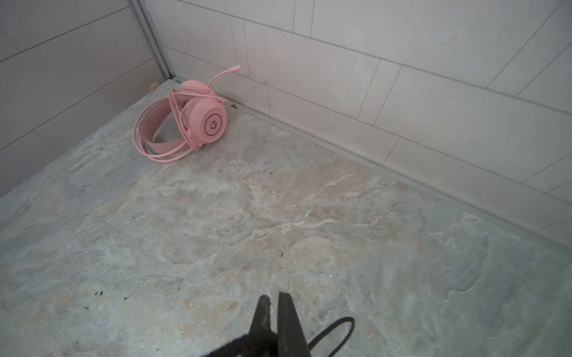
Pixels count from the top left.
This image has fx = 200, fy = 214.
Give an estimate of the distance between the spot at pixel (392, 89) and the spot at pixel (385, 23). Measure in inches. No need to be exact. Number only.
4

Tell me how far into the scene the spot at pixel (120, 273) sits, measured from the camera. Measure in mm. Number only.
364

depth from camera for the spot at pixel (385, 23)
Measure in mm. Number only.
313

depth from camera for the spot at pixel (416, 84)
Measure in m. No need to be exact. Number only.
0.35

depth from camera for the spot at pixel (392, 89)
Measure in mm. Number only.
373

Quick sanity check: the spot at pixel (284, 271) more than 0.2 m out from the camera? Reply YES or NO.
YES

